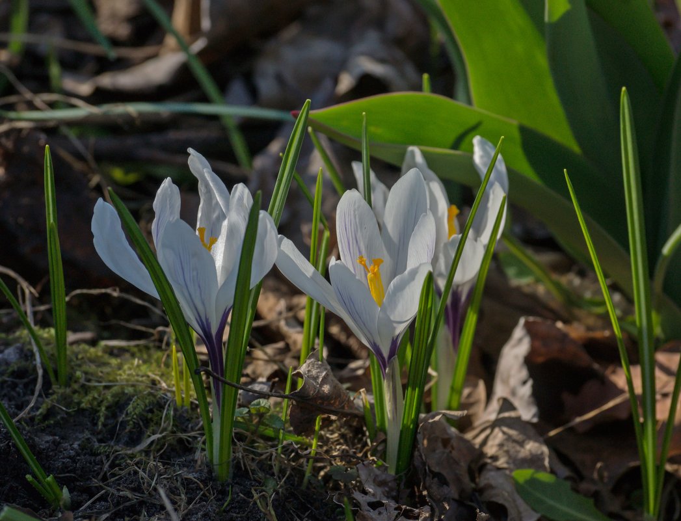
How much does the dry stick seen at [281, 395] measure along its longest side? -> Roughly 62 millimeters at its longest.
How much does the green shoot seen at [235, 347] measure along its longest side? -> Roughly 97 millimeters at its longest.
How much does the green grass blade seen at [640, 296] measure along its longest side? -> Roughly 157 millimeters at its longest.
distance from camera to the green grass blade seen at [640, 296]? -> 376 millimeters.
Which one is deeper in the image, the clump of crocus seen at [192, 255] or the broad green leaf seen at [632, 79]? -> That would be the broad green leaf.
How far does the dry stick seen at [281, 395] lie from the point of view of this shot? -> 351 millimeters from the camera.
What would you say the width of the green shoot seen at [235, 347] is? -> Around 6 millimeters across.
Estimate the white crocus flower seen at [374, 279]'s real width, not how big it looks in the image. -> I'd say 48 millimeters.
